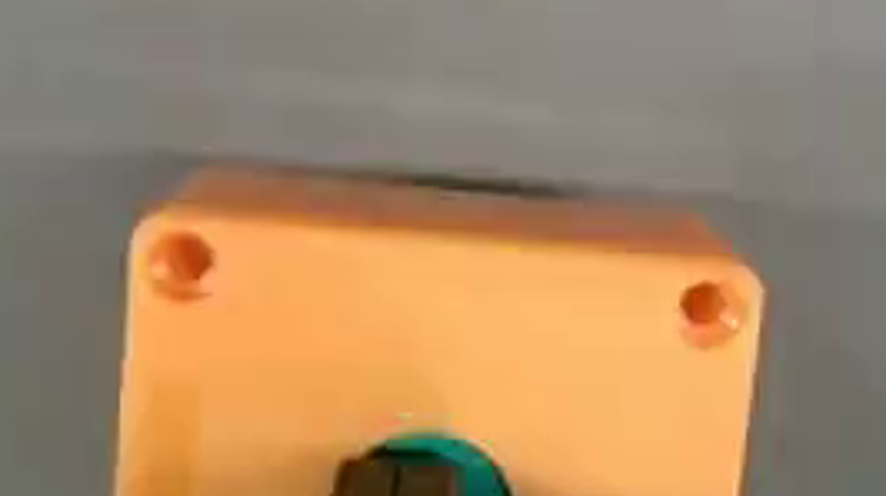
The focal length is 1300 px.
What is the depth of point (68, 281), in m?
0.24
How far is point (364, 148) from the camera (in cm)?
23.5
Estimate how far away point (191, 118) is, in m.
0.23
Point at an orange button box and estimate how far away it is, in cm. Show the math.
Pixel: (438, 344)
Edges: (117, 414), (749, 456)
Apparent size = √((749 − 117)² + (456 − 414)²) = 633 px
True size ≈ 8.4 cm
Distance = focal length × true size / apparent size = 1300 × 8.4 / 633 = 17.3 cm
